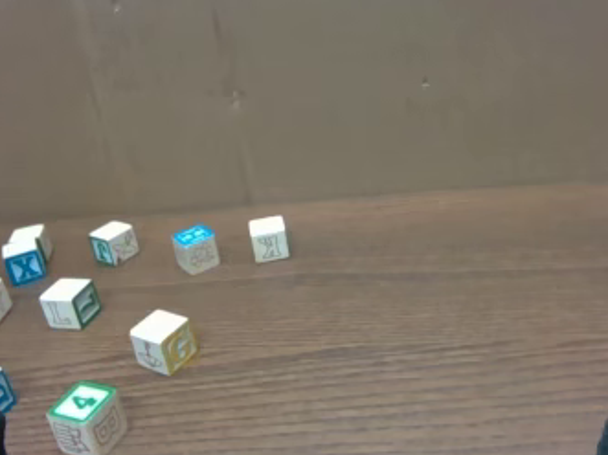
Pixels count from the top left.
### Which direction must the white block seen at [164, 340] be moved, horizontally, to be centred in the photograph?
right

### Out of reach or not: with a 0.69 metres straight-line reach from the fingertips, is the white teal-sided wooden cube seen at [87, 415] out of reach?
No.

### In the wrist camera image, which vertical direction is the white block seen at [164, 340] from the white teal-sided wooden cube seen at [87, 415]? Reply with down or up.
up

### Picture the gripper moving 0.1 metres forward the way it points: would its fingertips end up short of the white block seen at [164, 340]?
Yes.

